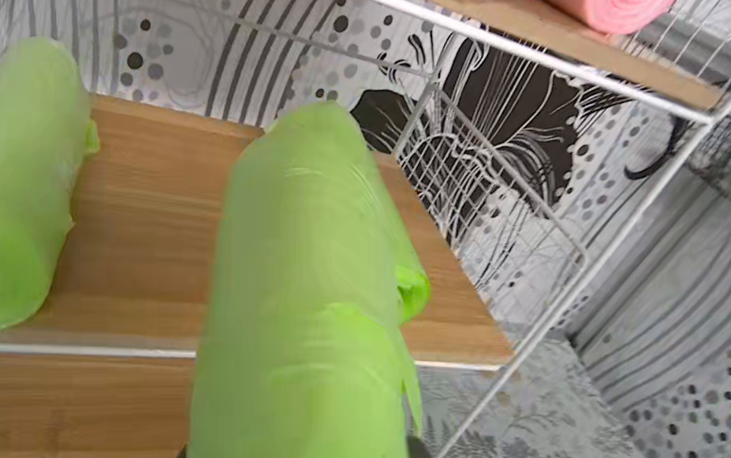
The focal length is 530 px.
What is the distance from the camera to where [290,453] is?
8.6cm

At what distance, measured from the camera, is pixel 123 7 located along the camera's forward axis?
43.6 centimetres

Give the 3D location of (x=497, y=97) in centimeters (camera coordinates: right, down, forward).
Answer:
(14.4, -14.1, 61.5)

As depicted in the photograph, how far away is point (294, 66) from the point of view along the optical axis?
1.707 feet

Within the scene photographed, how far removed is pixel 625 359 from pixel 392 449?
844mm

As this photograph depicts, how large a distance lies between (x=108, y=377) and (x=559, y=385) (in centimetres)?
57.0

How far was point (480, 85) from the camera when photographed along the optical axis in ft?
1.96

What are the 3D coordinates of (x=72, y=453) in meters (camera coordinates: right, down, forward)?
(-0.222, 0.157, 0.396)

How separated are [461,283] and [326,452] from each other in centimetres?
27.3

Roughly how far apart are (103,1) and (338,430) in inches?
18.15

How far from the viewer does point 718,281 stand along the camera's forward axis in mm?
755

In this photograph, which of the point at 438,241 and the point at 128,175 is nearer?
the point at 128,175

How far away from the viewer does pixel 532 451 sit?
0.66 metres

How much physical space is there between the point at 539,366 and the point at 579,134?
0.962ft

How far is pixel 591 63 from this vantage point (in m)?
0.20

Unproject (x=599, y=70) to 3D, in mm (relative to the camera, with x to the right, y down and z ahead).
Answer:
(87, -57, 210)

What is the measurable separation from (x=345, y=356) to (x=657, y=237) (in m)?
0.82

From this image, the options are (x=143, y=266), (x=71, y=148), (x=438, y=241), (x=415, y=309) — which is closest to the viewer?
(x=71, y=148)

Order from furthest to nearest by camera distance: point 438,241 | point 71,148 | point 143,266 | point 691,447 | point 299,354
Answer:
point 691,447
point 438,241
point 143,266
point 71,148
point 299,354

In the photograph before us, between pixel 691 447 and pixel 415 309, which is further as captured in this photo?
pixel 691 447

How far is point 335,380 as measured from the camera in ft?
0.32

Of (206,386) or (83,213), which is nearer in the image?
(206,386)

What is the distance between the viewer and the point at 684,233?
793 millimetres
